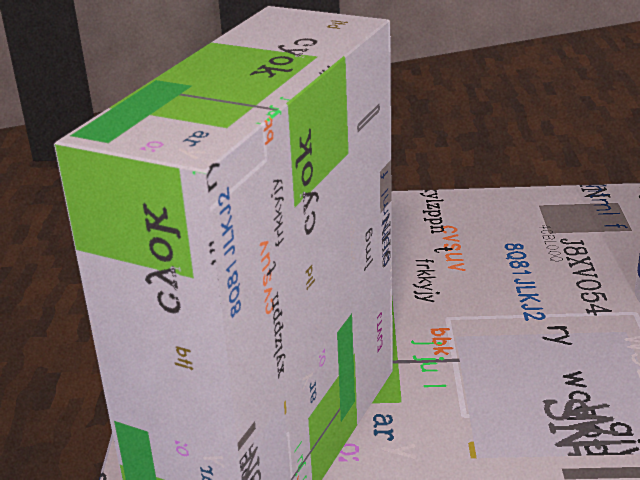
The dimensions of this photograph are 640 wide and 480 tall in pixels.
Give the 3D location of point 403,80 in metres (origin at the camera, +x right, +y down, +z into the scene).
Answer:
(0.233, -0.446, 2.766)

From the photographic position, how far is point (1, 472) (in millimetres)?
1507

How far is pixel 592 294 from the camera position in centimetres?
61.8

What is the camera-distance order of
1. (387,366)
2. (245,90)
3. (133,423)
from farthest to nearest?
(387,366) → (133,423) → (245,90)

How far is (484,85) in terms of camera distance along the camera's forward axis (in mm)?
2710

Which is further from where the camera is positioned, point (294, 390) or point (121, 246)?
point (294, 390)

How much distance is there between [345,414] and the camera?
1.653ft

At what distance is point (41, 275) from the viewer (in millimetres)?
1980

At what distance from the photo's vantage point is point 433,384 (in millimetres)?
551

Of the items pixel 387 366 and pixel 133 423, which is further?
pixel 387 366

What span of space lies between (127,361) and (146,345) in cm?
1.6

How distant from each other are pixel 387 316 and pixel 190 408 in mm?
166

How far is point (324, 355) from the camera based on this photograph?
0.462 metres

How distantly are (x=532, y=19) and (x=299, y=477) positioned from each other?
8.861ft

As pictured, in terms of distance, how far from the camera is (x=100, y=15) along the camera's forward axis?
2545 mm

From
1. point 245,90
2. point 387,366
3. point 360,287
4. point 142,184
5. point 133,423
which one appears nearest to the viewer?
point 142,184

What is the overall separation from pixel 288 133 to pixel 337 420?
174 mm

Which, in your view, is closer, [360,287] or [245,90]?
[245,90]

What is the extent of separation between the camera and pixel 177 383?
39.3 centimetres

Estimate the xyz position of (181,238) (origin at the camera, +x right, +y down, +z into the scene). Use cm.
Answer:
(-4.9, -0.1, 35.2)

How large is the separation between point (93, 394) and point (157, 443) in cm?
128.8

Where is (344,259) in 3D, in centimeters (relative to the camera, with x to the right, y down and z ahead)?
(1.1, 0.9, 46.1)

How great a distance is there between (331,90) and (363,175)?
2.46 inches
